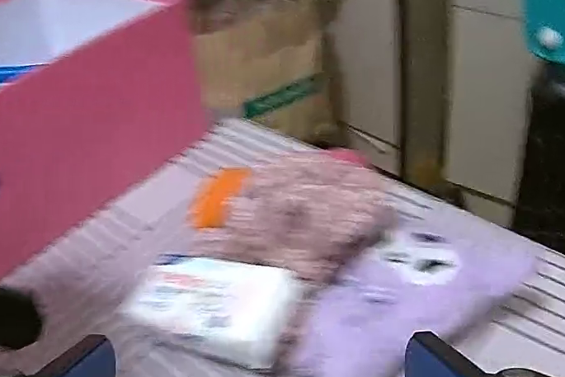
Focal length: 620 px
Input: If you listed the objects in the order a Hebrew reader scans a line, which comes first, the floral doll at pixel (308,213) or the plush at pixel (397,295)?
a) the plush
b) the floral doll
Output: a) the plush
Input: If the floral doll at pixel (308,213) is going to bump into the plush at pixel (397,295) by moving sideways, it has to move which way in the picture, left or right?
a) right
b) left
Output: a) right
